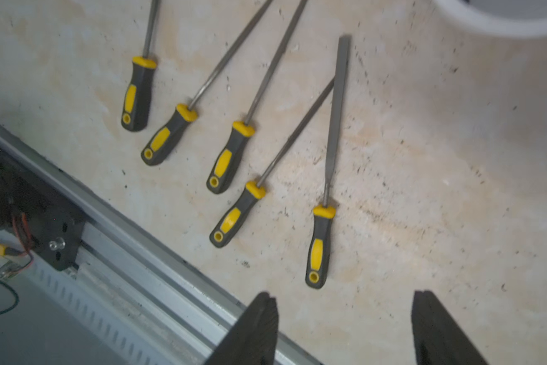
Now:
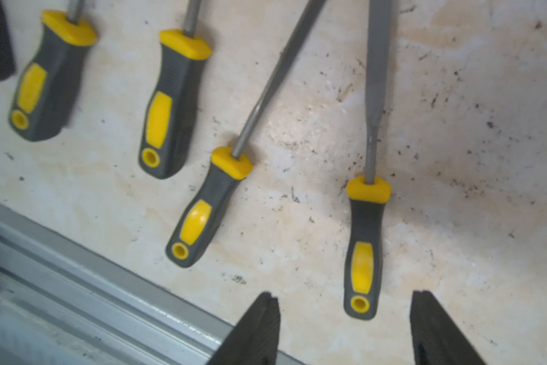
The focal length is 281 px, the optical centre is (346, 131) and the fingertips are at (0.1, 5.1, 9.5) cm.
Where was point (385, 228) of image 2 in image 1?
[332, 235]
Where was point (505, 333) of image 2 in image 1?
[397, 309]
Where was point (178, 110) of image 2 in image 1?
[234, 159]
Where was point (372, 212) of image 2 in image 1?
[324, 223]
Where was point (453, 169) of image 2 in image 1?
[368, 205]
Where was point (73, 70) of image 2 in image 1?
[180, 131]
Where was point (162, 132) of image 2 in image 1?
[224, 169]
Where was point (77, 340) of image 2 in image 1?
[126, 304]
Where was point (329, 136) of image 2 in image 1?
[307, 181]
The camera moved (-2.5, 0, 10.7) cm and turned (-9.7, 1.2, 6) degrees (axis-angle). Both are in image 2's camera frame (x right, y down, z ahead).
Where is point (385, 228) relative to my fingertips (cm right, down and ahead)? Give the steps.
In image 1: (332, 235)
Lens distortion: small
With the camera's turn undone = (332, 235) rotated by (9.7, -1.2, -6) degrees = (335, 185)
Disparity in x = 335 − 385 = -50 px
Pixels from centre = 335 − 346 = -11 px
Depth = (focal length × move right − pixels from centre × move ahead) / disparity = (281 × (-2.5) − (-11) × 10.7) / (-50) = (-702.5 − (-117.7)) / (-50) = -584.8 / (-50) = 11.7 cm
Right of the camera ≈ 1.6 cm
Down from the camera ≈ 3.7 cm
From the fingertips = (right, down, depth) − fingertips = (1.6, 3.7, 11.7) − (0.1, 5.1, 9.5) = (1.5, -1.4, 2.2) cm
Would closing now pinch that exact spot? no
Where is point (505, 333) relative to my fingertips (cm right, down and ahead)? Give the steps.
In image 1: (397, 309)
Lens distortion: small
With the camera's turn undone = (397, 309) rotated by (9.7, -1.2, -6) degrees = (401, 243)
Disparity in x = 401 − 505 = -104 px
Pixels from centre = 401 − 346 = 55 px
Depth = (focal length × move right − pixels from centre × move ahead) / disparity = (281 × (-2.5) − 55 × 10.7) / (-104) = (-702.5 − 588.5) / (-104) = -1291 / (-104) = 12.4 cm
Right of the camera ≈ 7.0 cm
Down from the camera ≈ 8.3 cm
From the fingertips = (right, down, depth) − fingertips = (7.0, 8.3, 12.4) − (0.1, 5.1, 9.5) = (6.9, 3.2, 2.9) cm
Would closing now pinch that exact spot? no
